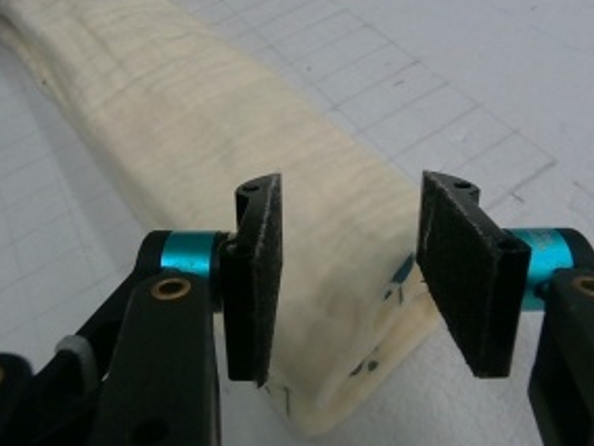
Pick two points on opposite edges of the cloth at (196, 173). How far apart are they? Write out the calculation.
True size ≈ 8.1 cm
Endpoints: (139, 216), (298, 97)
Apparent size = √((298 - 139)² + (216 - 97)²) = 199 px
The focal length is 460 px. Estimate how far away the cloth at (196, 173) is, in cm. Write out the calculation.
Depth = focal length × true size / apparent size = 460 × 8.1 / 199 = 18.7 cm
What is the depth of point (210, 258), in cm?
7.4
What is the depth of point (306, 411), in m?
0.11
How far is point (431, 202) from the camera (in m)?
0.10
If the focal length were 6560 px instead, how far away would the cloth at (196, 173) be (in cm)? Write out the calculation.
Depth = focal length × true size / apparent size = 6560 × 8.1 / 199 = 267.0 cm
